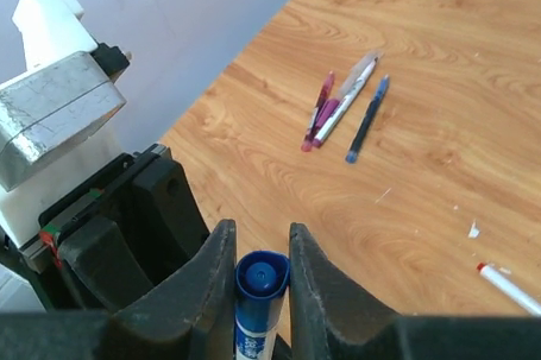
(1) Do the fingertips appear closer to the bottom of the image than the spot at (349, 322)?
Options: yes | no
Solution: no
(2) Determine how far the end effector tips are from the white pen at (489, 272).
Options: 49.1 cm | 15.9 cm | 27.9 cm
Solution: 27.9 cm
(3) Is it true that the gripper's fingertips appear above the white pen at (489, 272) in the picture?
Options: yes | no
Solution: yes
